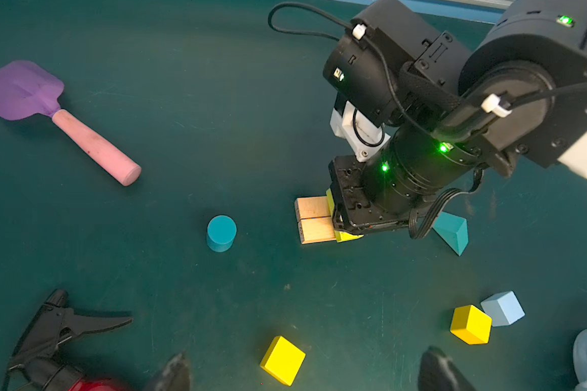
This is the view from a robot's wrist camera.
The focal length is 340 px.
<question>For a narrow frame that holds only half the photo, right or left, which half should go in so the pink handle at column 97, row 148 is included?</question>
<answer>Left.</answer>
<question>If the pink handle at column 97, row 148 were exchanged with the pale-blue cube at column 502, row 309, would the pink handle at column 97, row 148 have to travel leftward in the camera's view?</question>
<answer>No.</answer>
